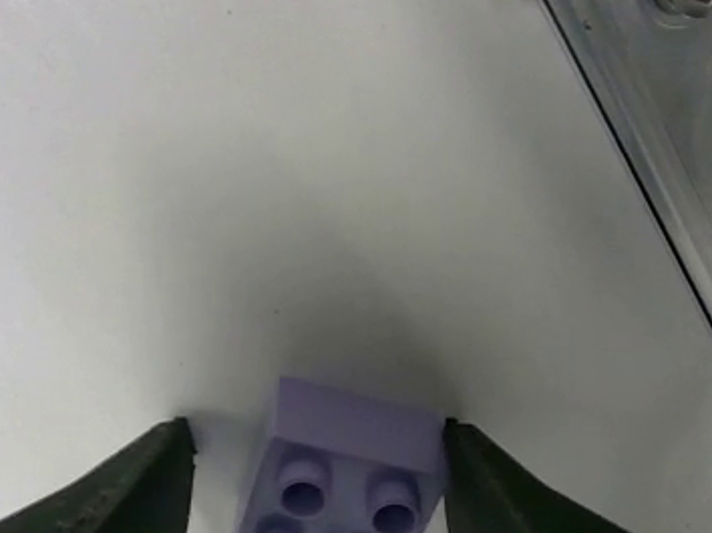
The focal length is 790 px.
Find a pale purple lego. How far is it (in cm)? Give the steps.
Position in the image: (346, 487)
Edge pixels: (253, 473), (429, 517)
Span in the image = √((429 − 253)² + (517 − 473)²) = 181 px
True span ≈ 3.1 cm
Depth = focal length × true span ÷ span in the image = 790 × 3.1 ÷ 181 = 13.5 cm
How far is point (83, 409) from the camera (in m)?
0.147
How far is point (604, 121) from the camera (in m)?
0.122
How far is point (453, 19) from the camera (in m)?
0.114
